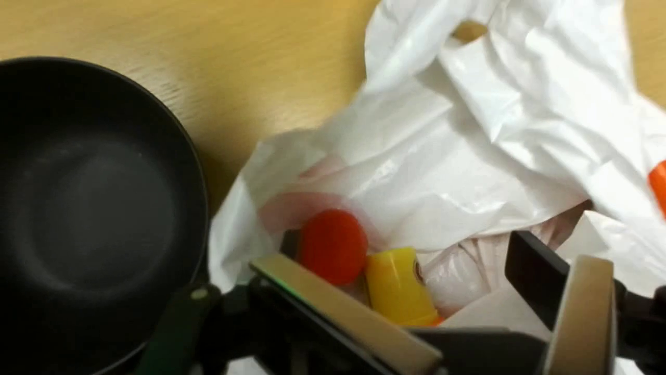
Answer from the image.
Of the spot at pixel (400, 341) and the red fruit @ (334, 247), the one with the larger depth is the red fruit @ (334, 247).
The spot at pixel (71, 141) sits 0.26 m from the camera.
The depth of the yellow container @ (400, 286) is 0.25 m.
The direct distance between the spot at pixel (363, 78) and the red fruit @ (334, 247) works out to 0.13 m.
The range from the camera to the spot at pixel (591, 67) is 0.24 m.
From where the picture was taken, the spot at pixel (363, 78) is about 0.29 m away.
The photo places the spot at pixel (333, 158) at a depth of 0.26 m.
